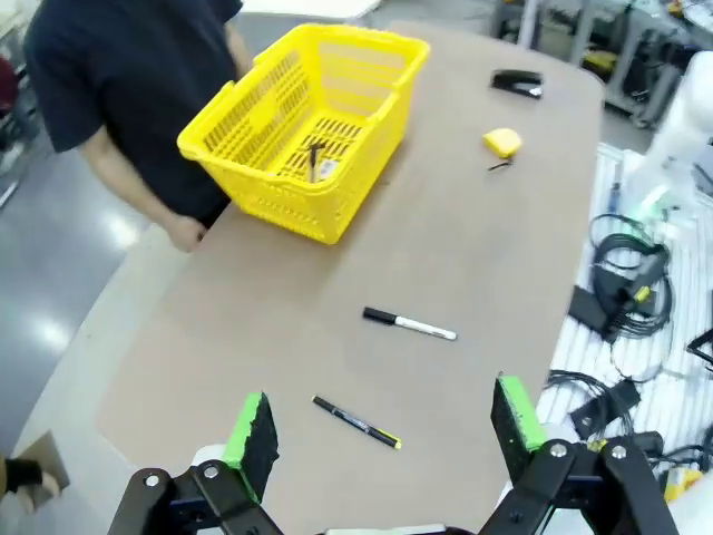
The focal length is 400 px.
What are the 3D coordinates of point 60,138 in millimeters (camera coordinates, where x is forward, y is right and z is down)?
(561, -529, -238)

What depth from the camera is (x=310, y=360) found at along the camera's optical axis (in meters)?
0.556

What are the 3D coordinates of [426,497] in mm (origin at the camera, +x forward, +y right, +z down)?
(454, 91, 290)

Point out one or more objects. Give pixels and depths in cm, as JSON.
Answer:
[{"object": "pen", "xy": [354, 421], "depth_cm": 50.4}, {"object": "utility knife", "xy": [313, 161], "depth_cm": 70.8}, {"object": "marker", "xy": [409, 323], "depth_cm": 56.5}]

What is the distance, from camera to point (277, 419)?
520 mm

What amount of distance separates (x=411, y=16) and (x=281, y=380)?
3.061 metres

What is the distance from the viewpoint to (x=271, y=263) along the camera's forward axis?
63.5 cm

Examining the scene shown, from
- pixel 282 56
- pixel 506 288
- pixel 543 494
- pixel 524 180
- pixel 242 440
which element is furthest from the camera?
pixel 524 180

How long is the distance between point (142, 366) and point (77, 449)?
130.7 cm

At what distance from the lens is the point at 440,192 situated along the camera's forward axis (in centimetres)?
67.2

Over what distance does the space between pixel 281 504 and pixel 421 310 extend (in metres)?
0.336

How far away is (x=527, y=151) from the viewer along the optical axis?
702mm

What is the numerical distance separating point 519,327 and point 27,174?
3378 mm

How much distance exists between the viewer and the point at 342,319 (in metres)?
0.581

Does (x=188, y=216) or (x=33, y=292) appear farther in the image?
(x=33, y=292)

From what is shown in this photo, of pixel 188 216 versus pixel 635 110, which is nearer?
pixel 188 216

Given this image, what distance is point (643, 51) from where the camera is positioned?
1.729m

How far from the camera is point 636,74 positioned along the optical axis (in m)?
1.766
